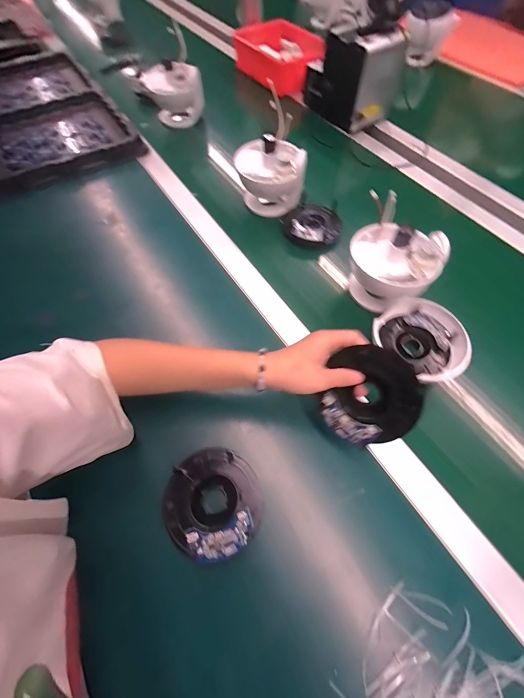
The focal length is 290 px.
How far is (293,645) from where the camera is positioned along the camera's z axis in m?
0.268

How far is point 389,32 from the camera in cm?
60.7

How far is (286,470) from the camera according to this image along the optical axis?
0.350 meters

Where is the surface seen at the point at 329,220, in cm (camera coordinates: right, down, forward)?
(11.9, -22.7, 51.5)

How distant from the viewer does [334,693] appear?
251 mm

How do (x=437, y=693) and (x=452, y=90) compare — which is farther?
(x=452, y=90)

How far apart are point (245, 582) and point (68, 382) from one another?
0.264 metres

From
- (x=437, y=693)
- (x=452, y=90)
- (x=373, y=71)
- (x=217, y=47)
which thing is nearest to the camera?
(x=437, y=693)

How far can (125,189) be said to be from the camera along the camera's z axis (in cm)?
61.6

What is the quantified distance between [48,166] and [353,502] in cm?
79.9

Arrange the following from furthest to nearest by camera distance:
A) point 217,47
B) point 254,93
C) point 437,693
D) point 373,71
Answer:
point 254,93 → point 217,47 → point 373,71 → point 437,693

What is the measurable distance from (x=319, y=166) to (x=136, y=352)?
2.490ft

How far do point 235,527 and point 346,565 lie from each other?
0.393 ft

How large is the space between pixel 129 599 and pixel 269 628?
141 mm

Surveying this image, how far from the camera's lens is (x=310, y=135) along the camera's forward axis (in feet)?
2.542

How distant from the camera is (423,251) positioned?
0.377 meters

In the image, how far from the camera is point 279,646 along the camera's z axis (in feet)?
0.881

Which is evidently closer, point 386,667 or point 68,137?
point 386,667

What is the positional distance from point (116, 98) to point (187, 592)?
3.453ft

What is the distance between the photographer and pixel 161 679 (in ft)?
0.855

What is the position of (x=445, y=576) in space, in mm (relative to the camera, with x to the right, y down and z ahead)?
(181, 225, 288)

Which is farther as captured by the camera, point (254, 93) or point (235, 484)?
point (254, 93)

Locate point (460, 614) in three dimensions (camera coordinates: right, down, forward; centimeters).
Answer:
(18.8, 25.1, 27.5)
